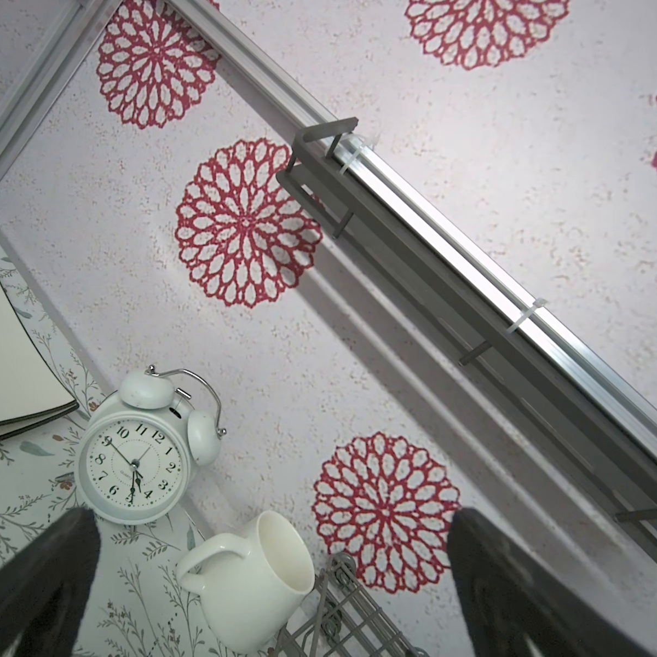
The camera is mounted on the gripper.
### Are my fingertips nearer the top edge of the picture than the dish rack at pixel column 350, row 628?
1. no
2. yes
2. yes

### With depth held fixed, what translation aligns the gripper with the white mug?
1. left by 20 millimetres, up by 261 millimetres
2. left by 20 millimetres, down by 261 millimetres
2. left by 20 millimetres, down by 261 millimetres

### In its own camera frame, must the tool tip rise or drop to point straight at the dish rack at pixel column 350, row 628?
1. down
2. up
1. down

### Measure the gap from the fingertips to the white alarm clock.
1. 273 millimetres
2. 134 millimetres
1. 273 millimetres

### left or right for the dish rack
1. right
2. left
1. right

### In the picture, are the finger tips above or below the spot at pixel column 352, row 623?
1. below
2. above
2. above

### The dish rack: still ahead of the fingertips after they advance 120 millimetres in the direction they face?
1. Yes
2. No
1. Yes

